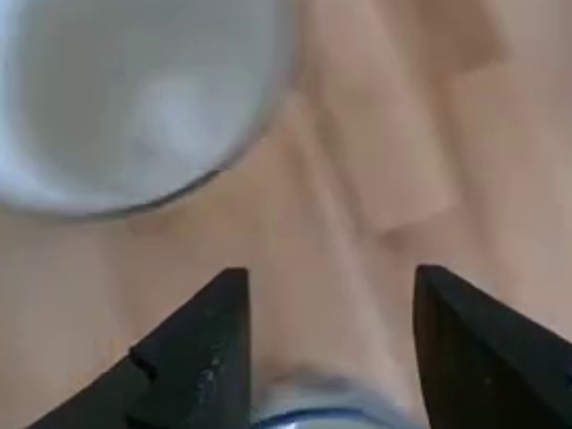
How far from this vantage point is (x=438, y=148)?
0.28m

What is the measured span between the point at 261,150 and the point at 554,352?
8.15 inches

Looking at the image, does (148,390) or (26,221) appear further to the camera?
(26,221)

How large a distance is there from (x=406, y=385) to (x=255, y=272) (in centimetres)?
7.5

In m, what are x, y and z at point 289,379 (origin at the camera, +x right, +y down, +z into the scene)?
(0.001, 0.065, 0.273)

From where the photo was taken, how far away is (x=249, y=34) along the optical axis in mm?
169

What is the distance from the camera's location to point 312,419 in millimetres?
168

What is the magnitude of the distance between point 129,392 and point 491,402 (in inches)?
1.59

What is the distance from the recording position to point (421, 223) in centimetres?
27.7

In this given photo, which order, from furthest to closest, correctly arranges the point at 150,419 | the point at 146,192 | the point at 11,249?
the point at 11,249 → the point at 146,192 → the point at 150,419

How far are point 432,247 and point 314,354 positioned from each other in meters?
0.06

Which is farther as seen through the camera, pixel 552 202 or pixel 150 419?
pixel 552 202

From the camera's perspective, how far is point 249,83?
0.17 meters

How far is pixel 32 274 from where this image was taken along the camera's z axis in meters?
0.27

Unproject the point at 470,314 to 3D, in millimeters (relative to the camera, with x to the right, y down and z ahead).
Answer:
(23, 12, 87)

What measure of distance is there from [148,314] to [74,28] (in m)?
0.13

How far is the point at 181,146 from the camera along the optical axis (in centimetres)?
16.4

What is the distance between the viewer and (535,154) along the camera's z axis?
0.920 feet

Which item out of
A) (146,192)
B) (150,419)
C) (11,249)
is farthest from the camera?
(11,249)

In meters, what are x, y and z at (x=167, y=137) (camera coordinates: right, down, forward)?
(-0.029, -0.019, 0.166)

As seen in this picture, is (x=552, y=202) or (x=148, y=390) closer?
(x=148, y=390)

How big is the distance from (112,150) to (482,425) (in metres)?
0.12

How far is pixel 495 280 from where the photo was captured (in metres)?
0.28
